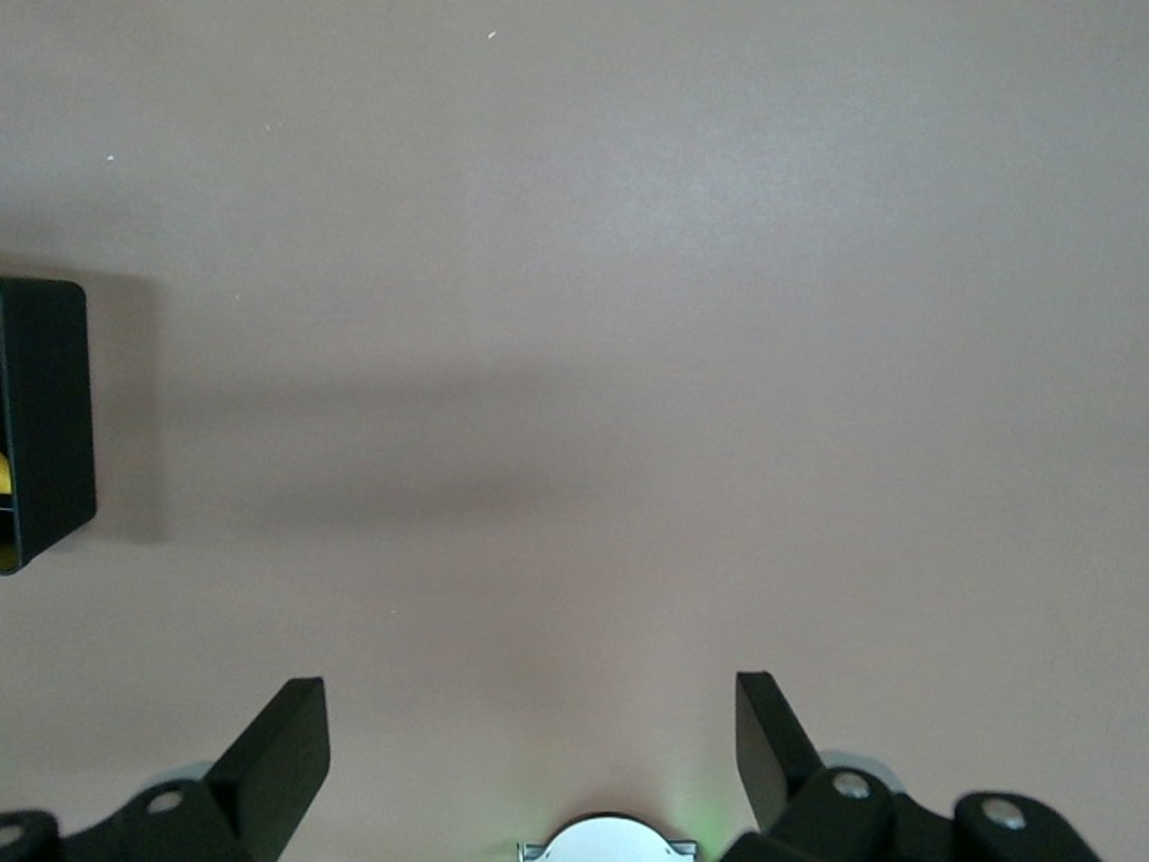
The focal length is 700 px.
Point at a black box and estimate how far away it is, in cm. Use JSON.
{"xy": [45, 387], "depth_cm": 56.2}
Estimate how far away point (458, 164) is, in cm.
57.8
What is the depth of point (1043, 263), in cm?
58.2
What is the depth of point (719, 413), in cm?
62.2
